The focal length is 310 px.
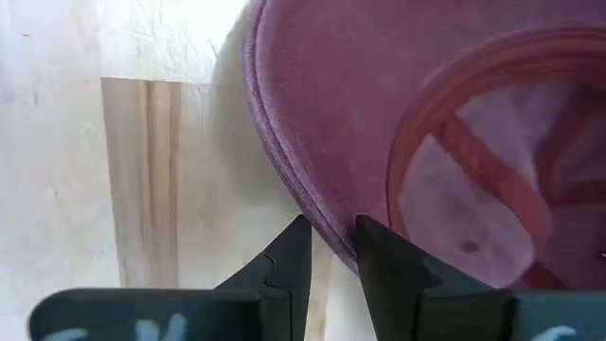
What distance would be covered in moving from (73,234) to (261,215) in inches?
2.49

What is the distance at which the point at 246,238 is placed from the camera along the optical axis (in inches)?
4.93

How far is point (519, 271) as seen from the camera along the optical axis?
5.58 inches

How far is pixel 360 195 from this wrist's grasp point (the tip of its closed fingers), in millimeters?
21

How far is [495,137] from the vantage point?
132mm

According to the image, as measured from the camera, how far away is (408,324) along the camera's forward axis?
0.212 ft

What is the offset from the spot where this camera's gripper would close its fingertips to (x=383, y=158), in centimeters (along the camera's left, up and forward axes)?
(-2.2, 2.4, 1.6)

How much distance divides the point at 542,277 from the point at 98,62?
19.7 centimetres

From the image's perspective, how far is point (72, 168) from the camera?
94 millimetres

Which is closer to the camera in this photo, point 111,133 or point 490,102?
point 111,133

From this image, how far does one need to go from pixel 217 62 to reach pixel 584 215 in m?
0.170

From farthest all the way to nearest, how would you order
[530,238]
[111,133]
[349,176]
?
1. [530,238]
2. [349,176]
3. [111,133]

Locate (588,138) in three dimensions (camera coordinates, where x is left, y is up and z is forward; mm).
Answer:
(-124, 14, 133)

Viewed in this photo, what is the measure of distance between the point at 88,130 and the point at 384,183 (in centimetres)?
10.6

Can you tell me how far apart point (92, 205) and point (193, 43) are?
0.203 ft

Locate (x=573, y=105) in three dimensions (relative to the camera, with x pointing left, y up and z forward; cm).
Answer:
(-11.5, 2.8, 13.1)

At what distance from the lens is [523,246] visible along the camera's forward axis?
14.1 centimetres

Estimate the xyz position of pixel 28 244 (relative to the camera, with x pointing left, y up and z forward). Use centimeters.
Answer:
(8.4, -2.2, 9.3)

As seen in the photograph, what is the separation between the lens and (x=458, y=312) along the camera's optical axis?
47mm

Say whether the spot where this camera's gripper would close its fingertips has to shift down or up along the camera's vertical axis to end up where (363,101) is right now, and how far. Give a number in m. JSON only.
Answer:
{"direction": "up", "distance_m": 0.045}

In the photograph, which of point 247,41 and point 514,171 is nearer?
point 247,41

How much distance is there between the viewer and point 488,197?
13.7cm

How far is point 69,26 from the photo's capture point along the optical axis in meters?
0.086

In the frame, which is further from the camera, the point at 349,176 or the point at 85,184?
the point at 349,176

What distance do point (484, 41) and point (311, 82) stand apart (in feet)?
0.237

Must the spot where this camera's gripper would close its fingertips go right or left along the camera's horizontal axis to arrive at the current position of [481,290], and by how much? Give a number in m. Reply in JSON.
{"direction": "right", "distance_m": 0.024}

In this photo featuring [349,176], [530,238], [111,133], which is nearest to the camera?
[111,133]
